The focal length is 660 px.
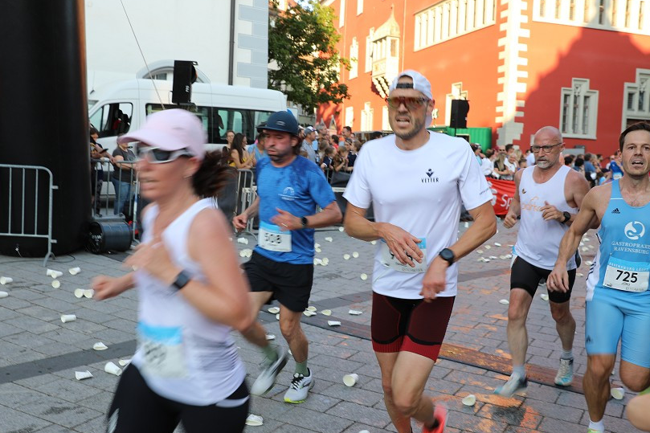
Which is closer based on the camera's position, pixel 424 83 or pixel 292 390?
pixel 424 83

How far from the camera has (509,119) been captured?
29688mm

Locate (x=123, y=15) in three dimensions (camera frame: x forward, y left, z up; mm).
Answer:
(17020, 5188, 5162)

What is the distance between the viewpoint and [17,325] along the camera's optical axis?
573 centimetres

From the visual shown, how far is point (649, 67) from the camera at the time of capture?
3232 cm

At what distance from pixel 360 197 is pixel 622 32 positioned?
32.2 meters

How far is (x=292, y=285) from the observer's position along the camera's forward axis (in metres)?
4.50

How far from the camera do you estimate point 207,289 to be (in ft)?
6.91

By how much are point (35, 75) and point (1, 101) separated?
549 mm

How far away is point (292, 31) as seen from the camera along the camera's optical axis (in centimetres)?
3083

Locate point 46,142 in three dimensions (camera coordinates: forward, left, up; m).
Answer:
(8.53, 3.61, 0.96)

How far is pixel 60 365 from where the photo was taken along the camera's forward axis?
482 centimetres

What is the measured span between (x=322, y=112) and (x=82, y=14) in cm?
4879

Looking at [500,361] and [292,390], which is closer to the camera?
[292,390]

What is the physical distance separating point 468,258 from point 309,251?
7285 millimetres

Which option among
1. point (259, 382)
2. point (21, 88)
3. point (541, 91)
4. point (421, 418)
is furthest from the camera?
point (541, 91)

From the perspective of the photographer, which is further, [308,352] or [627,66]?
[627,66]

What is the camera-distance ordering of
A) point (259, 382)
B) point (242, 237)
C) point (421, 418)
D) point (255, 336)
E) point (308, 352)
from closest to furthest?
point (255, 336) < point (421, 418) < point (259, 382) < point (308, 352) < point (242, 237)

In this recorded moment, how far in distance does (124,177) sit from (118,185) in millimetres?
190

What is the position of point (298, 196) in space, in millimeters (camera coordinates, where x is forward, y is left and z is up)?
(4664, 187, 141)

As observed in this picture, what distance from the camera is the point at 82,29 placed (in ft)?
29.5

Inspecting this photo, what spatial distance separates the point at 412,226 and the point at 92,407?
2.33m

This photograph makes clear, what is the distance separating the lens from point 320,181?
187 inches
